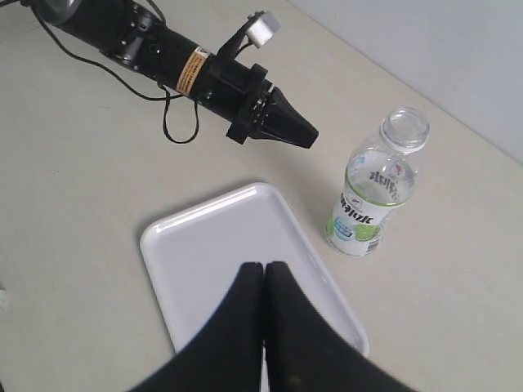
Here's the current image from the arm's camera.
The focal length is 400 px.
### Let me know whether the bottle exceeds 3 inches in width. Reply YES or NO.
NO

